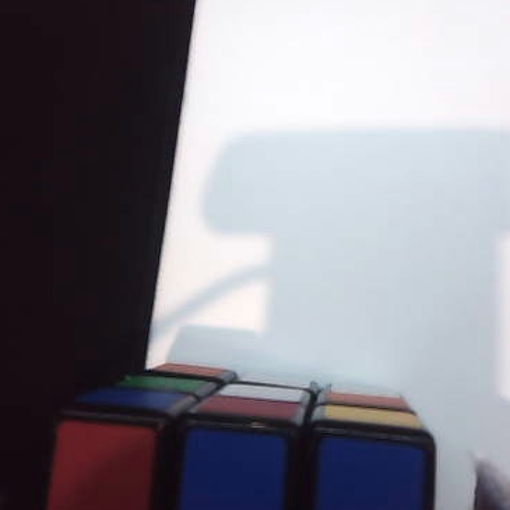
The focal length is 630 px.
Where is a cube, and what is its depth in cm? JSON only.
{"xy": [370, 456], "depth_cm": 9.3}
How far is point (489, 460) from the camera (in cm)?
14.4
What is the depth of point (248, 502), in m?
0.09
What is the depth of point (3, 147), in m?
0.17
